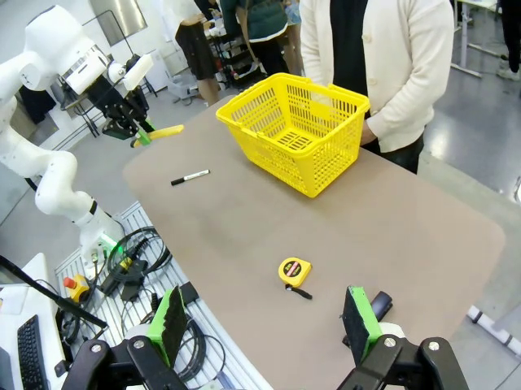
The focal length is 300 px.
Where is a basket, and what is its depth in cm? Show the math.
Location: (301, 129)
Endpoints: (264, 170), (318, 84)
Size in the image = √((318 - 264)² + (170 - 84)²) = 102 px
Actual size ≈ 28.2 cm
Distance = focal length × actual size / size in the image = 300 × 28.2 / 102 = 82.9 cm
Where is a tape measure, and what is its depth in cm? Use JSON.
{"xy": [294, 270], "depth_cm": 60.5}
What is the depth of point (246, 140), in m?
0.765
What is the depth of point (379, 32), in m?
0.590
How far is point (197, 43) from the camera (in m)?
2.161
